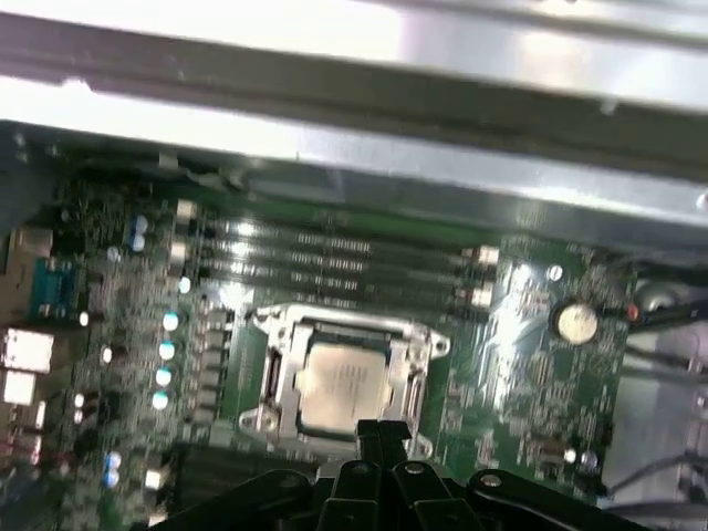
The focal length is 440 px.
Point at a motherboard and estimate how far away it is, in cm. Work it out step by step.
Position in the image: (160, 271)
Opposite edges: (74, 348), (610, 428)
Span in pixels = sqrt((610 - 74)^2 + (428 - 348)^2) = 542 px
Actual span ≈ 28.3 cm
Distance = focal length * actual span / span in pixels = 440 * 28.3 / 542 = 23.0 cm
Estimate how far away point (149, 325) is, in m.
0.232
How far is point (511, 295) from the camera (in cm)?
22.9
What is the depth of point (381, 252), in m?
0.227
